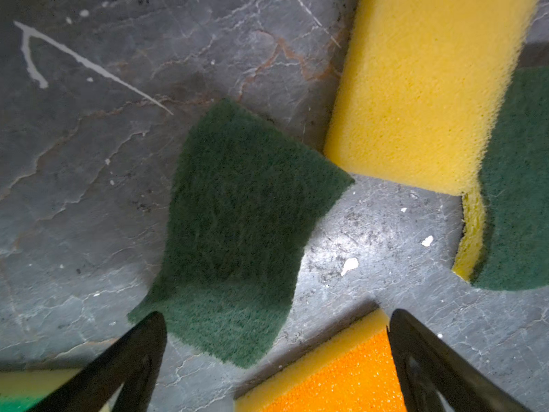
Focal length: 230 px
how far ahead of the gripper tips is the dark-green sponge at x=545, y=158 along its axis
Around 4.7 cm to go.
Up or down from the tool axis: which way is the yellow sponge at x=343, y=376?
Shift down.
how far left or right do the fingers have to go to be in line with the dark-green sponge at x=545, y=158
About 13.4 cm right, I think.
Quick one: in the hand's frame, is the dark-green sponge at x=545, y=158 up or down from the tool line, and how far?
Move the gripper 5.2 cm up.
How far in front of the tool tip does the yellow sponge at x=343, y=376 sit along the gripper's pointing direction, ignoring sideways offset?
1.4 cm.
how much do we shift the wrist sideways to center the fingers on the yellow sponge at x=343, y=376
Estimate: 3.9 cm right.
